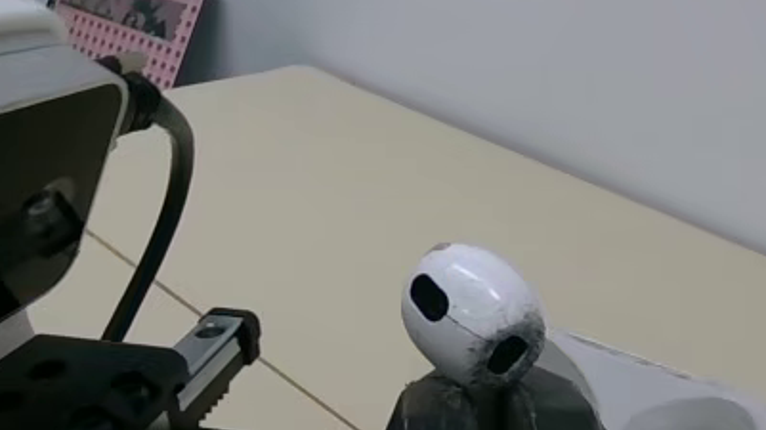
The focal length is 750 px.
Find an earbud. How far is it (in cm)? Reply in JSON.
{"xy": [474, 316], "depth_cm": 8.7}
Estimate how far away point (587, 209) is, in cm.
61.6
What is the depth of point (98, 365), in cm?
12.3
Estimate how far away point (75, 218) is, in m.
0.117
